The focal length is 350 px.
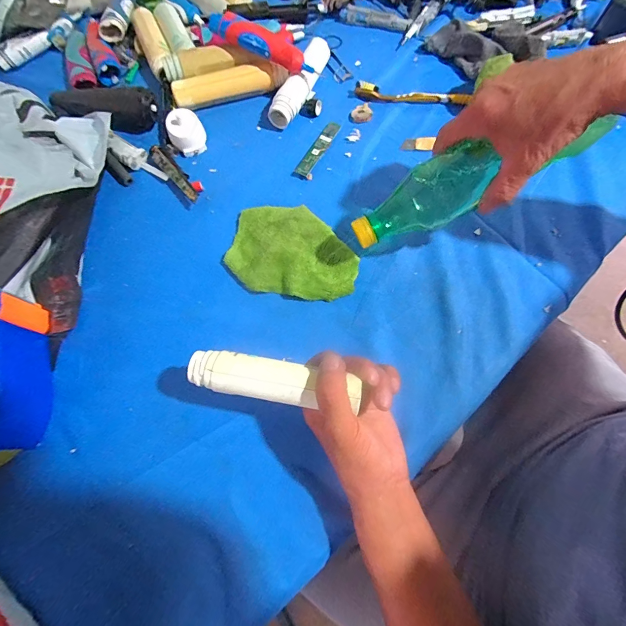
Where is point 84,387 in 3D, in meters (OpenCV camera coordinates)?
(-0.232, 0.075, 0.353)

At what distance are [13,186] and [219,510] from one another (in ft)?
1.53

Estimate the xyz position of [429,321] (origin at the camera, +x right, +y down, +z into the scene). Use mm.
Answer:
(120, 9, 358)

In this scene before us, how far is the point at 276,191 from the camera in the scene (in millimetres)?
428

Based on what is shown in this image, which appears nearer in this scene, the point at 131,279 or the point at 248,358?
the point at 248,358

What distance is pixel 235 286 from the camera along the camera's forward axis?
38.3cm

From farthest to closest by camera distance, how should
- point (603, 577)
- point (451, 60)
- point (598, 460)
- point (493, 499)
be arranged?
point (451, 60), point (493, 499), point (598, 460), point (603, 577)

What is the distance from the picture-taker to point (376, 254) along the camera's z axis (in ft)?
1.26

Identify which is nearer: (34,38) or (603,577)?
(603,577)

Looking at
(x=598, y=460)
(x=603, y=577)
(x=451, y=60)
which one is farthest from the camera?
(x=451, y=60)

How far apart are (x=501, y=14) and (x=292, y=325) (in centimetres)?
54.2

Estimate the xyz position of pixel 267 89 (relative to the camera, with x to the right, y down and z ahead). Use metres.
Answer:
(-0.061, -0.304, 0.474)

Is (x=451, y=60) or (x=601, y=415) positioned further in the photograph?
(x=451, y=60)

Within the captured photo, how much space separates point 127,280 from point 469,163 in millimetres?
368

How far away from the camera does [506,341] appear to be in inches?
13.63

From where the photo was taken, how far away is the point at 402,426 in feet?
1.05

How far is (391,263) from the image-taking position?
38.1 centimetres

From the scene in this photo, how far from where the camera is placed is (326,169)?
43.0 cm

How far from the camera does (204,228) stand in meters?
0.41

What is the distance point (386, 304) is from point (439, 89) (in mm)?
319

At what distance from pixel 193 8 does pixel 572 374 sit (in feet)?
2.40

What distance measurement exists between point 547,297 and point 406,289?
0.471ft

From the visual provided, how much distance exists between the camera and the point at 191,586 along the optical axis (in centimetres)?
29.0
